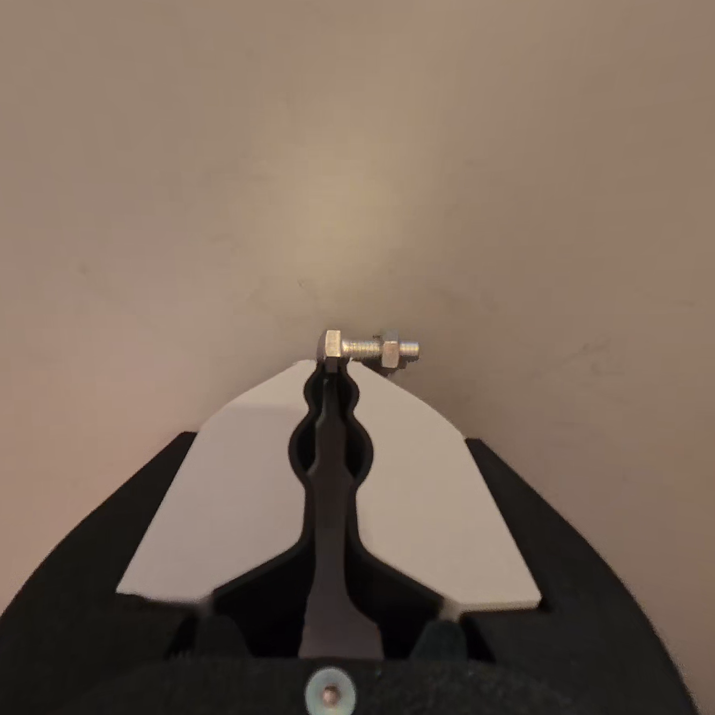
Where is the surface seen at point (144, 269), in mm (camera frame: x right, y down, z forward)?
(-69, -27, 138)

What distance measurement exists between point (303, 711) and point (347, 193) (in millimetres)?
138

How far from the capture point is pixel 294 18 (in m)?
0.144

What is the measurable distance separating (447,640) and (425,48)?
16.6cm

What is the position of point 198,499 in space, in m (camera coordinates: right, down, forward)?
(-0.030, 0.027, 0.075)

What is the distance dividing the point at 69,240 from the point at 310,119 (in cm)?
8.5

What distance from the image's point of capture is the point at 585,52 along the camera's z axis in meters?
0.159

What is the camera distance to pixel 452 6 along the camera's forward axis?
152 mm

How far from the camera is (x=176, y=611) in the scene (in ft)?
0.186

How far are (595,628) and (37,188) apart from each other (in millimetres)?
175

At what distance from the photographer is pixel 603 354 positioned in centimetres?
16.3

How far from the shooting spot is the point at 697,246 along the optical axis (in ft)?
0.549

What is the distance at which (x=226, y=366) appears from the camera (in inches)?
5.61

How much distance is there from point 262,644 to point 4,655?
0.381 ft

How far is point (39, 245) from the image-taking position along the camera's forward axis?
5.23 inches

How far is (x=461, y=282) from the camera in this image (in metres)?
0.154

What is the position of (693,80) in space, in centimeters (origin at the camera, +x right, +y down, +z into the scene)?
(11.3, -9.2, 16.5)
